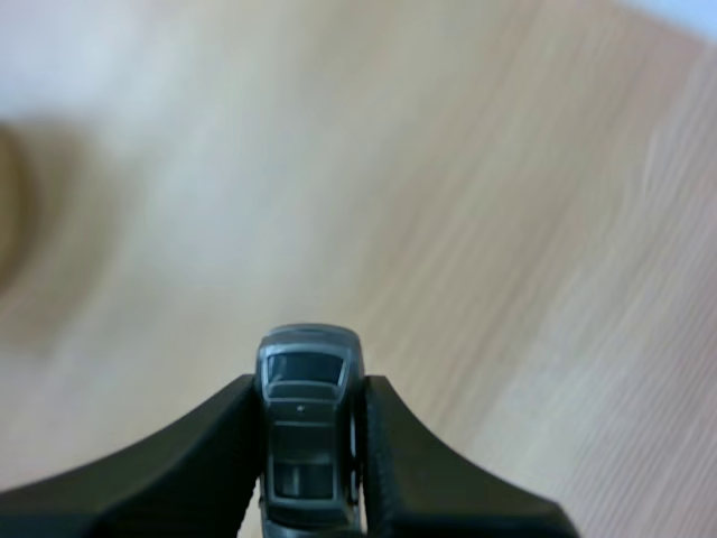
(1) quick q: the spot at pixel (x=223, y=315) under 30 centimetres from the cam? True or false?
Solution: true
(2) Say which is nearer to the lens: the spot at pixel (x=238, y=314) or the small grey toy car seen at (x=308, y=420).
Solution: the small grey toy car seen at (x=308, y=420)
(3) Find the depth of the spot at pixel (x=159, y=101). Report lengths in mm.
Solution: around 249 millimetres
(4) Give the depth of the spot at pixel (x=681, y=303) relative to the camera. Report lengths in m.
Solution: around 0.213 metres
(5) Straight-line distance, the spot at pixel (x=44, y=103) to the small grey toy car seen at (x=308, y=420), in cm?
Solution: around 27.2 centimetres
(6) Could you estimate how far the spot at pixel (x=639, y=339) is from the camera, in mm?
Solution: around 214 millimetres
